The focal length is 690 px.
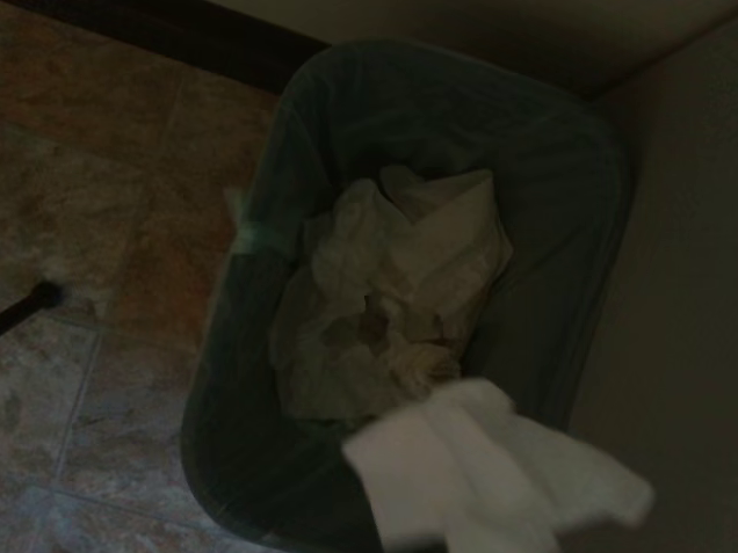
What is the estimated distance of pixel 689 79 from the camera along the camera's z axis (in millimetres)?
497

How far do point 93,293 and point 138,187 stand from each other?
14.3 centimetres

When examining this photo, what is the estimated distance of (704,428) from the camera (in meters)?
0.368

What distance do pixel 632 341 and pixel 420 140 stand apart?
277mm

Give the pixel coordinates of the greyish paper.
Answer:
[392,289]

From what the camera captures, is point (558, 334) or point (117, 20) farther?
point (117, 20)

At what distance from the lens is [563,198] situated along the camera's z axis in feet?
1.916

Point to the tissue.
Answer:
(497,473)

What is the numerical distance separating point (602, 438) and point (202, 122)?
0.649 meters

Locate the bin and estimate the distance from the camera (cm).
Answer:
[577, 208], 56.6 cm

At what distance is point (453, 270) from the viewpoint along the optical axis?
2.254 ft

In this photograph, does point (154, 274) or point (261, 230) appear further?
point (154, 274)

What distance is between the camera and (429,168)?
2.286 feet

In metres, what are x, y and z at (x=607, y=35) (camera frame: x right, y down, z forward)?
(0.194, -0.196, 0.569)

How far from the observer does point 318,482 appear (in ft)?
1.880

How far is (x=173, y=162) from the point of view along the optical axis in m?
0.889

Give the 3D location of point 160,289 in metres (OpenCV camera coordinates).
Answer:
(-0.259, 0.016, 0.872)

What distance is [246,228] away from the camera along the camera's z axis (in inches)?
18.99

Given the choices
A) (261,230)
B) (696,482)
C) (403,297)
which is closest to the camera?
(696,482)

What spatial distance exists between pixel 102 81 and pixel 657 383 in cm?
75.8
